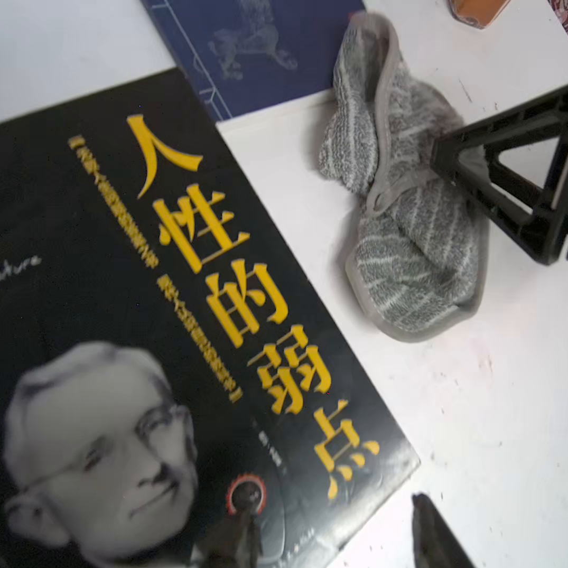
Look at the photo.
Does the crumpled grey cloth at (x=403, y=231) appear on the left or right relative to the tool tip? right
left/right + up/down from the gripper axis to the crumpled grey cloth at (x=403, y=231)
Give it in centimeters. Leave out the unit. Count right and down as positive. (4.2, -3.3)
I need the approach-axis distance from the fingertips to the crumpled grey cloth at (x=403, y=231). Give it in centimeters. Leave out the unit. 14.6
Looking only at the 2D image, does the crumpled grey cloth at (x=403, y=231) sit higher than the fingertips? yes
